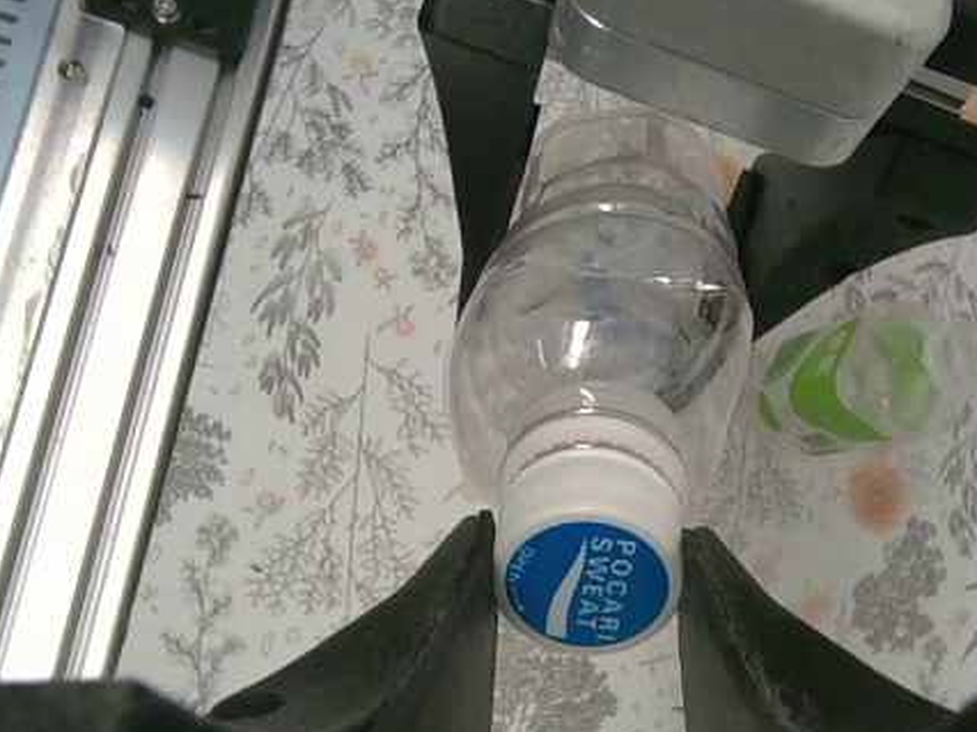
Is the fingertip distance to the aluminium rail seen at (49, 226) shorter than 0.7 metres?

Yes.

Which way to the floral cloth seen at (324, 432) from the tool tip, left or right?

Left.

how far do I still have to push forward to be even with the floral cloth seen at (324, 432)
Report lengths in meters.

About 0.194 metres.

Do you know how far the fingertips are from the blue cap seen at (590, 570) in meters?

About 0.016 metres.

